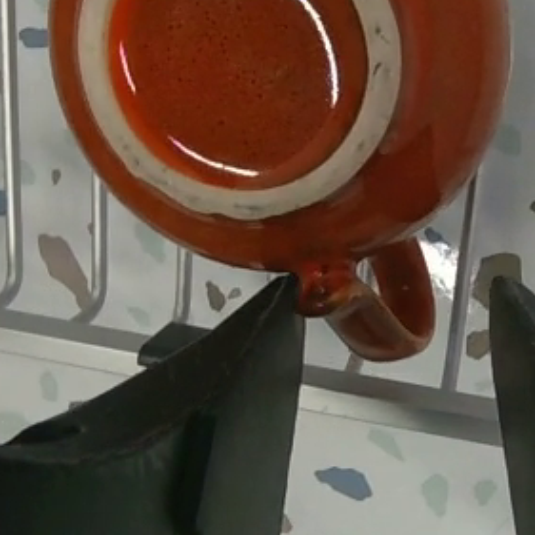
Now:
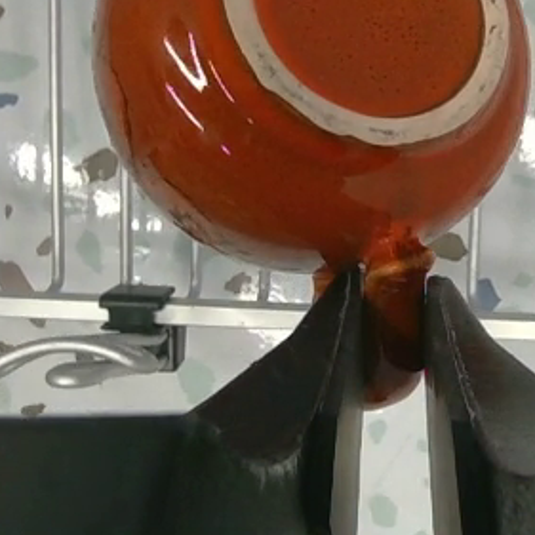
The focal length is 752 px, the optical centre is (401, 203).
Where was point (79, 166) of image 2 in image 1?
hidden
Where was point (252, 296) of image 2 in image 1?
hidden
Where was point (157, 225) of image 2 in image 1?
hidden
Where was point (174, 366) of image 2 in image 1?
hidden
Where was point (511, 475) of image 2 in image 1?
on the gripper
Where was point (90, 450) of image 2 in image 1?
on the gripper
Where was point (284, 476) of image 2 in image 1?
on the gripper
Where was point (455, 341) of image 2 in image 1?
on the gripper
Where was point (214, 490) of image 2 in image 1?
on the gripper
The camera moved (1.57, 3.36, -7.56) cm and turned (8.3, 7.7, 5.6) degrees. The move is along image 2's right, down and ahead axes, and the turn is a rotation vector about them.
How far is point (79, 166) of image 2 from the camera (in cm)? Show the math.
In image 1: hidden, so can't triangulate
Estimated depth: about 29.2 cm
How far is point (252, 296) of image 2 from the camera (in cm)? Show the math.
In image 1: hidden, so can't triangulate
Estimated depth: about 29.9 cm
